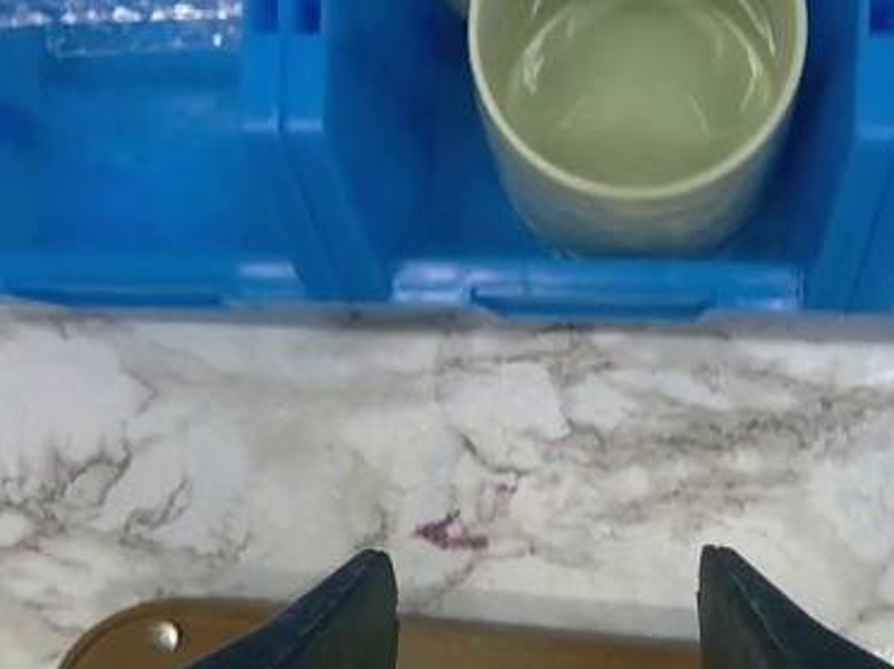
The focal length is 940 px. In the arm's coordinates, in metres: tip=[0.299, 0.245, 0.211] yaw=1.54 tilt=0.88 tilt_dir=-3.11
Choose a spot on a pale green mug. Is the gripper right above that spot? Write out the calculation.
Pale green mug: at (636, 10)
Where the gripper would land: (611, 508)
Gap right in the image ≈ 0.012 m
Gap up in the image ≈ 0.168 m
Image right, in the arm's axes = (cos(yaw), sin(yaw)) = (cos(1.54), sin(1.54)) = (0.031, 1.000)
Image up, in the arm's axes = (-sin(yaw), cos(yaw)) = (-1.000, 0.031)
Move = gap right × image right + gap up × image up = 0.012 × (0.031, 1.000) + 0.168 × (-1.000, 0.031) = (-0.168, 0.017) m
New position = tip + move = (0.299, 0.245) + (-0.168, 0.017) = (0.131, 0.262) m
Length of the move = √((-0.168)² + 0.017²) = 0.169 m
Lined up (within 0.02 m)? 0.169 ≥ 0.02, so no
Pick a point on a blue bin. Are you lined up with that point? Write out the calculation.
Blue bin: at (291, 154)
Where the gripper would land: (611, 508)
Gap right in the image ≈ -0.074 m
Gap up in the image ≈ 0.096 m
Image right, in the arm's axes = (cos(yaw), sin(yaw)) = (cos(1.54), sin(1.54)) = (0.031, 1.000)
Image up, in the arm's axes = (-sin(yaw), cos(yaw)) = (-1.000, 0.031)
Move = gap right × image right + gap up × image up = -0.074 × (0.031, 1.000) + 0.096 × (-1.000, 0.031) = (-0.098, -0.071) m
New position = tip + move = (0.299, 0.245) + (-0.098, -0.071) = (0.201, 0.174) m
Length of the move = √((-0.098)² + (-0.071)²) = 0.121 m
Lined up (within 0.02 m)? 0.121 ≥ 0.02, so no
